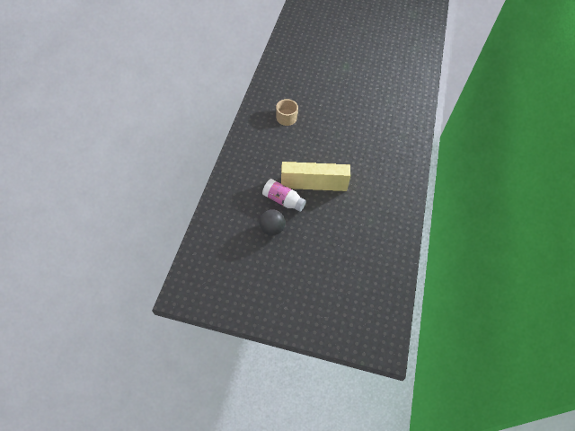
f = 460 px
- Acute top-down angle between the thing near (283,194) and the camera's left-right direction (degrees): 32°
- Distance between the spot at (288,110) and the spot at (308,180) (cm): 26 centimetres
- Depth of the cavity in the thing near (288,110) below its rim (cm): 3 centimetres
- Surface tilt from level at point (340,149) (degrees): 0°
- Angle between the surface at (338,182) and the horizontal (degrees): 90°
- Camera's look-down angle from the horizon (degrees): 59°
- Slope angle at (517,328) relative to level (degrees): 90°
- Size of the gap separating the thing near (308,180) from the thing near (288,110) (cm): 17 centimetres
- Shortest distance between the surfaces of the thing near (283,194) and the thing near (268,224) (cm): 3 centimetres
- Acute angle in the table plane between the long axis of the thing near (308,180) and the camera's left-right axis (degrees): 2°
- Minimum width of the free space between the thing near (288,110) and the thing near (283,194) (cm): 20 centimetres
